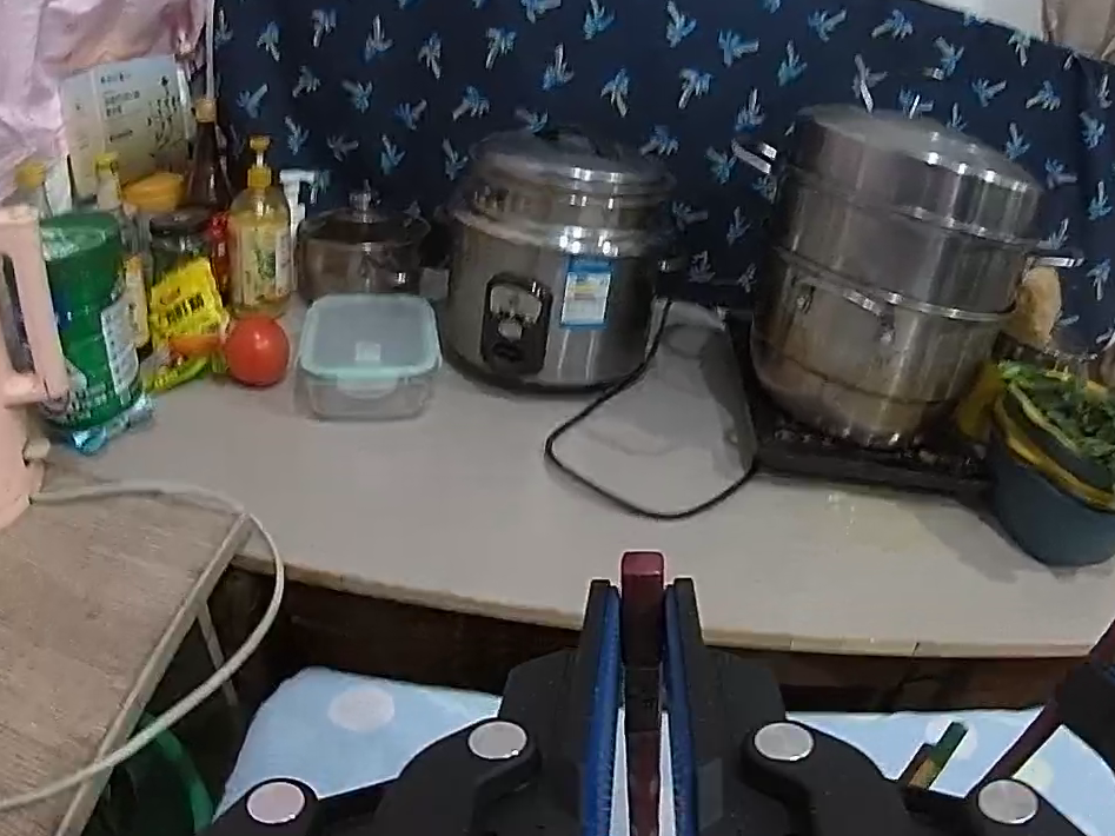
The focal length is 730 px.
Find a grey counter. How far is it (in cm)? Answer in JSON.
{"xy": [452, 519], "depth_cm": 60.2}
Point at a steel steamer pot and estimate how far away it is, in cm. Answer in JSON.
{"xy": [900, 272], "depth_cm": 63.6}
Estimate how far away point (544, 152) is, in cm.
72.2
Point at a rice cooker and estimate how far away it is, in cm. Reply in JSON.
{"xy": [552, 260], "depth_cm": 71.4}
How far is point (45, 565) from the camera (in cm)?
40.3
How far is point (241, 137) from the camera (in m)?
0.92
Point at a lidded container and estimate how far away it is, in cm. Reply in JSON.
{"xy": [366, 357], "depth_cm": 68.8}
